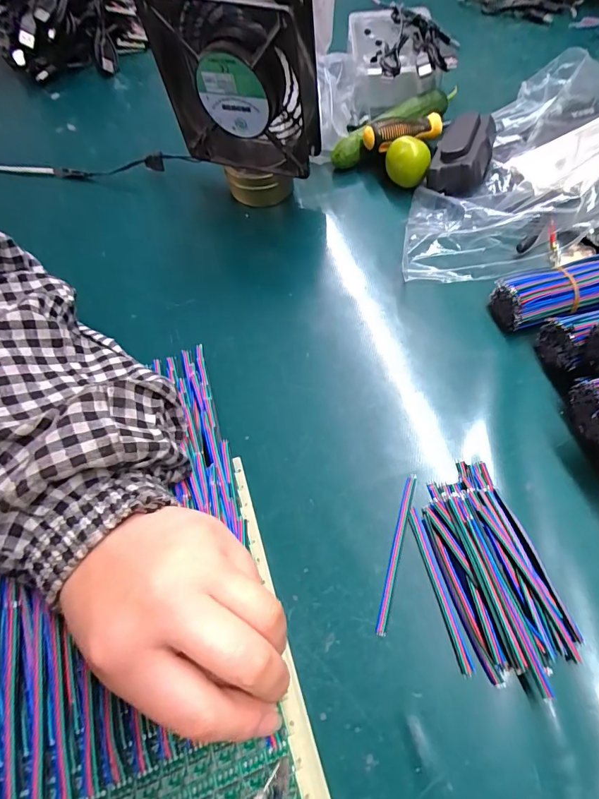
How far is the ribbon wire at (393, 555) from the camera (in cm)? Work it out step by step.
Endpoints: (412, 475), (378, 636)
True size ≈ 10.5 cm
Apparent size = √((412 - 378)² + (636 - 475)²) = 165 px
Focal length ≈ 400 px
Depth = focal length × true size / apparent size = 400 × 10.5 / 165 = 25.5 cm
